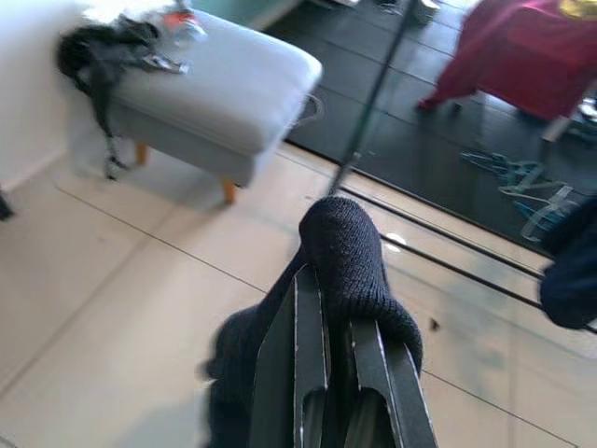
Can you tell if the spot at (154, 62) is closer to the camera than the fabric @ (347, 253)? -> Nope
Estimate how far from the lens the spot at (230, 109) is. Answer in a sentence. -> The camera depth at the spot at (230, 109) is 925 millimetres.
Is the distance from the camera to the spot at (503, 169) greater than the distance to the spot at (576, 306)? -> Yep
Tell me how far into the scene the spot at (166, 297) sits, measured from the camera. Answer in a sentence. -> The distance between the lens and the spot at (166, 297) is 949 millimetres.
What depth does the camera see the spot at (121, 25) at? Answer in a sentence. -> The spot at (121, 25) has a depth from the camera of 934 millimetres.
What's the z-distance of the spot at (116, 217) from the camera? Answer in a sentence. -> From the lens, the spot at (116, 217) is about 1042 millimetres away.
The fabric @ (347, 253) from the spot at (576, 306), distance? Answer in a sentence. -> Taking depth into account, the fabric @ (347, 253) and the spot at (576, 306) are 1029 millimetres apart.
